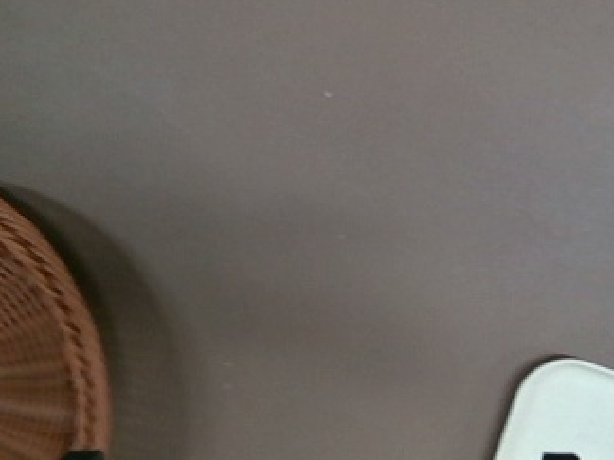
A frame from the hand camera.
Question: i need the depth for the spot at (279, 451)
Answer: 477 millimeters

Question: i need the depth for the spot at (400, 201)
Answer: 456 millimeters

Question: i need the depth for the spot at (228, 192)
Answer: 473 millimeters

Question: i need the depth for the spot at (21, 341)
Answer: 482 millimeters

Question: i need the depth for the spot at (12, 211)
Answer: 436 millimeters

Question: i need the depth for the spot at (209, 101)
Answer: 472 millimeters

